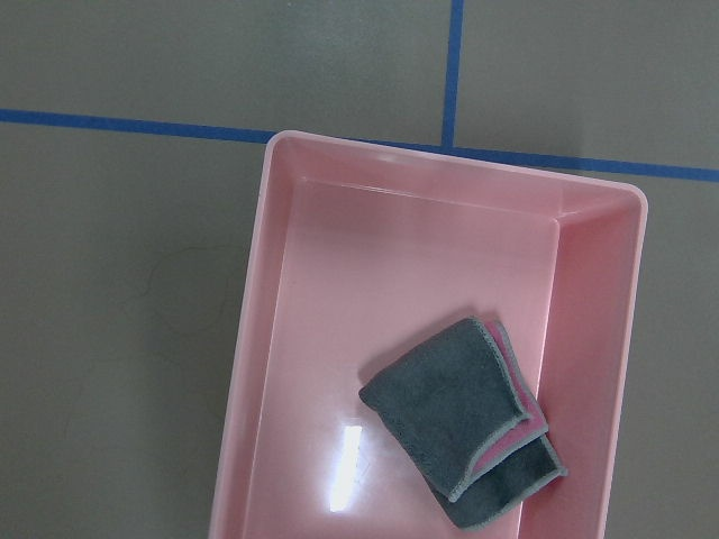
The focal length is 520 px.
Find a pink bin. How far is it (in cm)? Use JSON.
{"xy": [383, 244], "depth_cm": 42.4}
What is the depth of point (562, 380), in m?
0.40
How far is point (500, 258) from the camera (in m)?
0.43
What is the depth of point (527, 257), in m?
0.43
